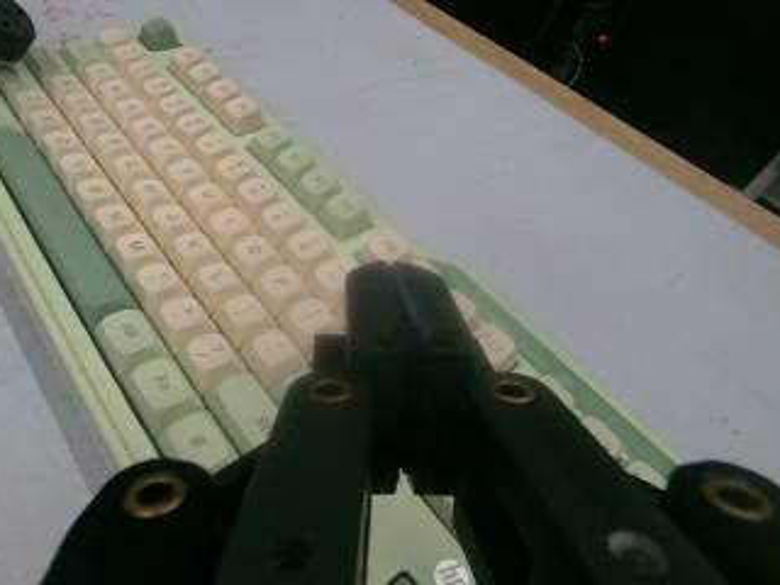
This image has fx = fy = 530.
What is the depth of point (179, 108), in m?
0.261
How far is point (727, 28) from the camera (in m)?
1.433
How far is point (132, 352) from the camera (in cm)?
17.1
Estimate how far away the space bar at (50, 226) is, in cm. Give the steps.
True size ≈ 1.7 cm
Opposite edges: (36, 235), (76, 212)
Size in pixels = √((76 - 36)² + (235 - 212)²) = 46 px
Depth = focal length · true size / size in pixels = 530 · 1.7 / 46 = 19.6 cm
